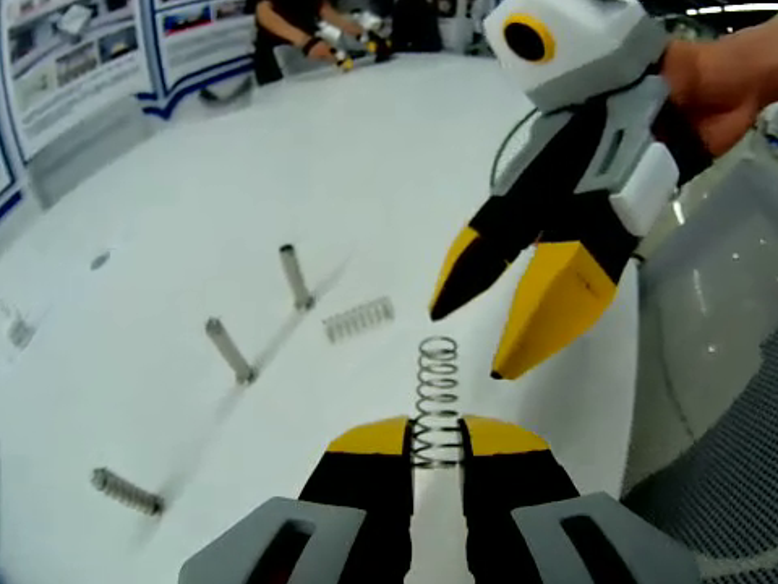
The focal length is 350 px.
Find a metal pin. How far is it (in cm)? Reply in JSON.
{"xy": [247, 372], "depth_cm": 20.5}
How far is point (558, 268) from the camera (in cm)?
10.5
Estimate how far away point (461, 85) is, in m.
0.877
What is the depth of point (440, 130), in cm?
57.0
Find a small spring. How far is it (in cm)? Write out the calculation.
Location: (347, 323)
Edge pixels: (325, 332), (392, 306)
Size in pixels = sqrt((392 - 325)**2 + (332 - 306)**2) = 72 px
Physical size ~ 5.4 cm
Depth = focal length * physical size / size in pixels = 350 * 5.4 / 72 = 26.3 cm
